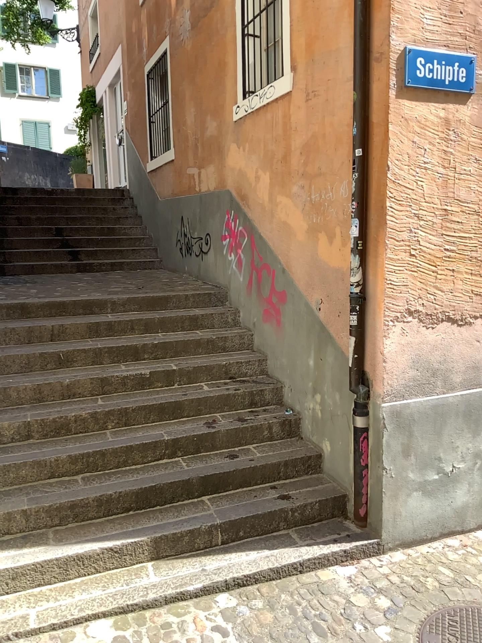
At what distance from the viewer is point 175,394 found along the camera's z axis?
13.5 feet

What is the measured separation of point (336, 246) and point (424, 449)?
144 centimetres

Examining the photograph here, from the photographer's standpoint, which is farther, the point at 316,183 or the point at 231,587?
the point at 316,183

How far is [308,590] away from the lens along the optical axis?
2955mm

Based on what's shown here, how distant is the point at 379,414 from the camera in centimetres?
325

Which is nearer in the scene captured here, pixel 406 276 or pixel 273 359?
pixel 406 276

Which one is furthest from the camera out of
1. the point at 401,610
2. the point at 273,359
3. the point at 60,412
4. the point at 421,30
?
the point at 273,359

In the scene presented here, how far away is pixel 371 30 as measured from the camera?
3035mm

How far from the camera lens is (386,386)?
3.23 m

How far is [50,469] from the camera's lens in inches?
136

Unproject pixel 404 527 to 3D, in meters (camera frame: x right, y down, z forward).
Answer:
(1.04, 1.33, 3.41)

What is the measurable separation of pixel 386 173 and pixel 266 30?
2.07 m

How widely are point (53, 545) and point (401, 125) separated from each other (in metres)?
3.09

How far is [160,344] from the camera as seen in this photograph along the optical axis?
15.3ft

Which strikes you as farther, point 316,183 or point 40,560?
point 316,183

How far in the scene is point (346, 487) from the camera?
3.57 metres

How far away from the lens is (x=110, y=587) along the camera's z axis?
9.36 ft

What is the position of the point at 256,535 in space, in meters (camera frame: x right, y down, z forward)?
(0.09, 1.35, 3.34)

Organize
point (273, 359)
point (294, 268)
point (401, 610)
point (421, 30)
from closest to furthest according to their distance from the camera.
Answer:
point (401, 610)
point (421, 30)
point (294, 268)
point (273, 359)

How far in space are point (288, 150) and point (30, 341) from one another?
261 cm

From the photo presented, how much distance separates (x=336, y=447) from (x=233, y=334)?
1.55 meters

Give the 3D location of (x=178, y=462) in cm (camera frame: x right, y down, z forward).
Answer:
(-43, 97, 363)

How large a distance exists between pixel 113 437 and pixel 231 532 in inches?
40.9
